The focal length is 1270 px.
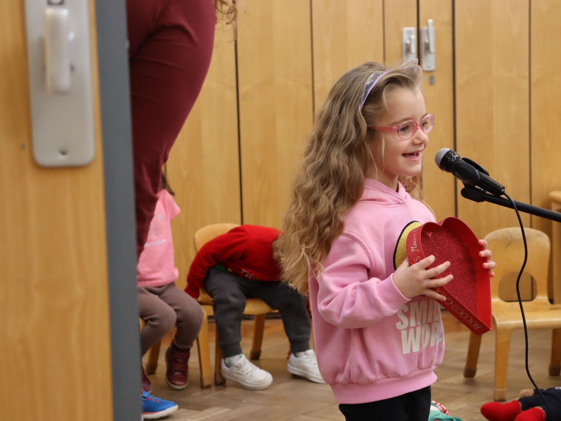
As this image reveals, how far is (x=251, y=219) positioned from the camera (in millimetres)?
7576

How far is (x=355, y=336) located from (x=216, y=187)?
493cm

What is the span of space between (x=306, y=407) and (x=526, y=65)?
3665 millimetres

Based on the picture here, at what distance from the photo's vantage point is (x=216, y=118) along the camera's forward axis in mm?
7453

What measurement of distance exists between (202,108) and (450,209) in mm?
1668

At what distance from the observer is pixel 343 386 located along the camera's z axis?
2679 mm

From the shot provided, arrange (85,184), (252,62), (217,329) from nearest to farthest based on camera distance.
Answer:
(85,184) < (217,329) < (252,62)

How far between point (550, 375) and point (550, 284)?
96.6 inches

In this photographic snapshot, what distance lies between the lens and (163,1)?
162 cm

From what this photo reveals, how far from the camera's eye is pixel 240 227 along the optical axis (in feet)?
18.9

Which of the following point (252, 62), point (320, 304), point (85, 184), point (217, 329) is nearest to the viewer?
point (85, 184)

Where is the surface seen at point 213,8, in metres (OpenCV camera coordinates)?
(-0.09, -0.28, 1.77)

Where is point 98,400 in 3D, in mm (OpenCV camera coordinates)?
(-164, 171, 1148)

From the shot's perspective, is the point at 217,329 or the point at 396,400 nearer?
the point at 396,400

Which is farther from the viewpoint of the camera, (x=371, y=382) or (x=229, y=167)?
(x=229, y=167)

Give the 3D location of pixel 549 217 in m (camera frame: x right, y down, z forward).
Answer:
(0.46, 0.01, 2.18)

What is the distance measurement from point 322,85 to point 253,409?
3189mm

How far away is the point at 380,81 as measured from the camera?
279 centimetres

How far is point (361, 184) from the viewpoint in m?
2.76

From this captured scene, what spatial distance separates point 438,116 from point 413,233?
5302mm

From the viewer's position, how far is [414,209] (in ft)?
9.40

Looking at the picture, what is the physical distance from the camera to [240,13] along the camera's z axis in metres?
6.94
